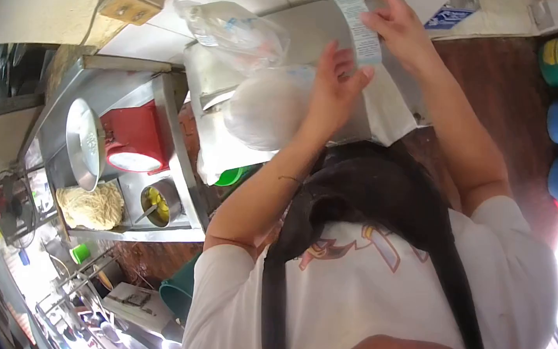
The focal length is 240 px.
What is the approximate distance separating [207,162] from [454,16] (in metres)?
1.283

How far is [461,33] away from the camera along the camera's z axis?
101.8 cm

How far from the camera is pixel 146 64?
0.680m

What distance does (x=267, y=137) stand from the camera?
1.084 feet

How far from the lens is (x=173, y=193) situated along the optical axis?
3.136 ft

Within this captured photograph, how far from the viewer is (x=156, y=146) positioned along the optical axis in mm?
791

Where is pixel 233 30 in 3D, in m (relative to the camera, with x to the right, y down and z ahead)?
(-0.076, -0.207, 0.306)

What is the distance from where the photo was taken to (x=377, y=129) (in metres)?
0.612

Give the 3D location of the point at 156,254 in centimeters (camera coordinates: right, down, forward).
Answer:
(-137.4, 87.6, 229.9)

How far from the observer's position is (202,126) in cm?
66.9

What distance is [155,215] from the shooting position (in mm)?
858

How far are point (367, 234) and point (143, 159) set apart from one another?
74.4cm

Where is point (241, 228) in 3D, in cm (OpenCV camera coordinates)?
(-5.8, 8.1, 35.4)

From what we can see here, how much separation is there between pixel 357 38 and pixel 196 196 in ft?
2.400

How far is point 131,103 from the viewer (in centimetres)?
81.0

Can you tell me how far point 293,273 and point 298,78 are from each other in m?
0.301
